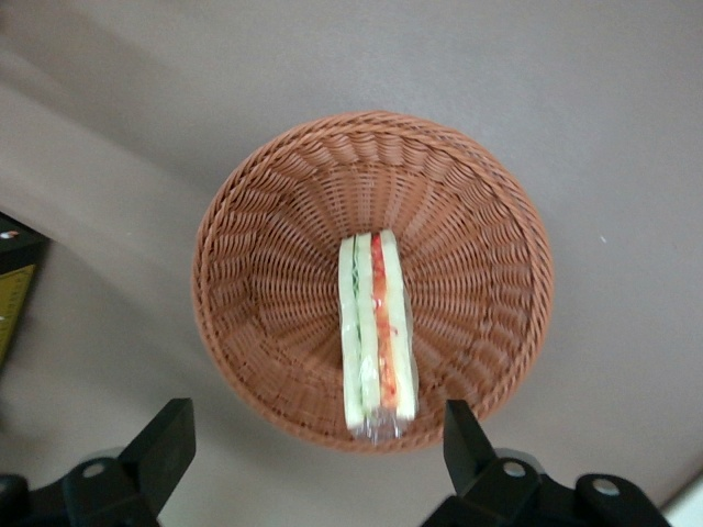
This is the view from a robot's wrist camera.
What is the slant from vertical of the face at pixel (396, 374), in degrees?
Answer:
around 51 degrees
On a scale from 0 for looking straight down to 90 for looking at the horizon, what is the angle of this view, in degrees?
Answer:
around 16 degrees
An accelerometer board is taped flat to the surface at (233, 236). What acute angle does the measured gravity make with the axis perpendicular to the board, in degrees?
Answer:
around 62 degrees
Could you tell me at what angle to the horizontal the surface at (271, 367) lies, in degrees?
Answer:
around 56 degrees
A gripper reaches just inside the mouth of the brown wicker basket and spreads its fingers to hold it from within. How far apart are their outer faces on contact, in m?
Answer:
around 0.27 metres
